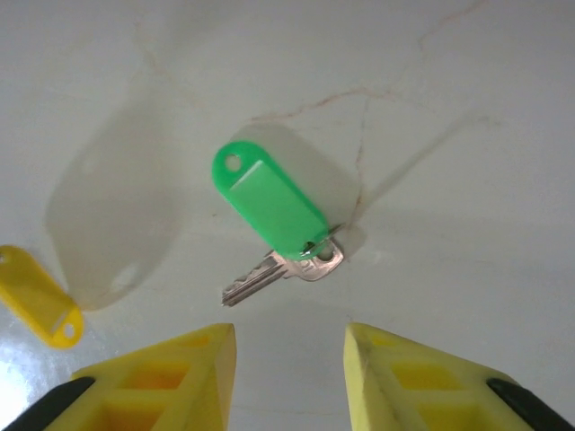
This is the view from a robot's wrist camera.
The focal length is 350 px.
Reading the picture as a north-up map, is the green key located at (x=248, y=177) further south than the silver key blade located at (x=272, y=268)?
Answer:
no
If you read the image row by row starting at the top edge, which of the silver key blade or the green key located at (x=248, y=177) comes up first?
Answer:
the green key
